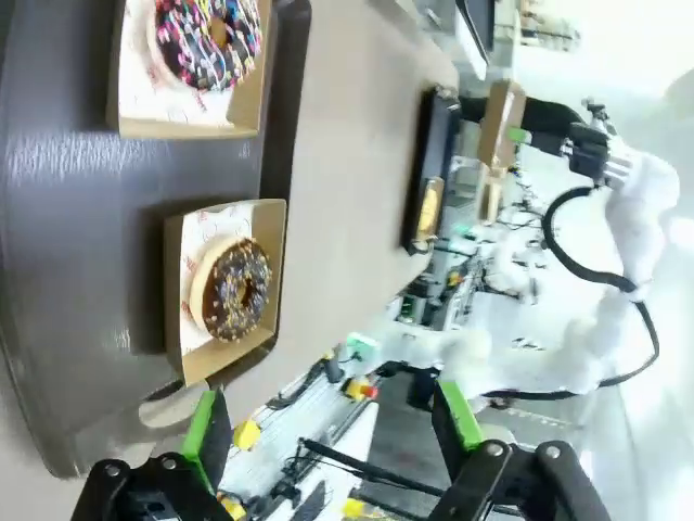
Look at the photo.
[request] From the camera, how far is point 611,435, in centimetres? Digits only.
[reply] 264.5
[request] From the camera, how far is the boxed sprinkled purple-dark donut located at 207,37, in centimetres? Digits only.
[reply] 22.2
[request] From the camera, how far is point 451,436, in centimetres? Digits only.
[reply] 11.3
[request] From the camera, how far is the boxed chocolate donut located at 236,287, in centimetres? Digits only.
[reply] 33.3
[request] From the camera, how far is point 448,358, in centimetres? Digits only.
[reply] 101.6
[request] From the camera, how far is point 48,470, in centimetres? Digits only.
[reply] 19.4
